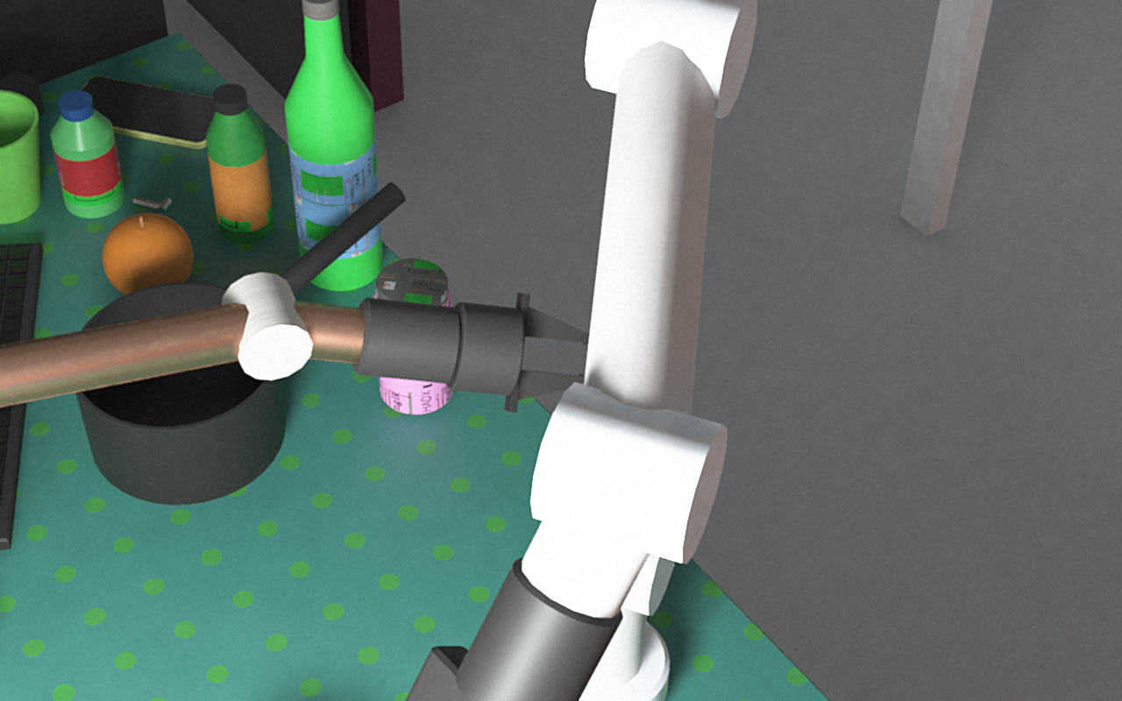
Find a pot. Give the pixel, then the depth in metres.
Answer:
[201,393], 1.701 metres

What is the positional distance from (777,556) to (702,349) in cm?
41.8

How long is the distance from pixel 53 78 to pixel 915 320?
1.516 m

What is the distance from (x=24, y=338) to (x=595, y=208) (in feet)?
5.410

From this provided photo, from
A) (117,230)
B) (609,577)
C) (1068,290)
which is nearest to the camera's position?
(609,577)

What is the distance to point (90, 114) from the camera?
180.4cm

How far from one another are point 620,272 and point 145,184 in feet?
3.194

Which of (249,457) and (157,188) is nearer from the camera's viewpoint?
(249,457)

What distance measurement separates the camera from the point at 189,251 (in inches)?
69.58

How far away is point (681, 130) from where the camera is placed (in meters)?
1.080

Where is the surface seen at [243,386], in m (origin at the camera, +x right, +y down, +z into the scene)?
(-0.276, 0.032, 1.708)

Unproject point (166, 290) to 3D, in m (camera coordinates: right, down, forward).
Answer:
(-0.335, -0.051, 1.667)

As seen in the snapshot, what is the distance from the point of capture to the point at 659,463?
968 mm

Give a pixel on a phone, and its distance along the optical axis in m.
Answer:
[152,111], 1.967 m

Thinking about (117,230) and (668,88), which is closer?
(668,88)

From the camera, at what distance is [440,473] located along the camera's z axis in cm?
164.7

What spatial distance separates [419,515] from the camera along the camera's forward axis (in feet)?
5.297

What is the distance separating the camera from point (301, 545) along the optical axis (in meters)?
1.590

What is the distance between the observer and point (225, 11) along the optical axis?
3520mm
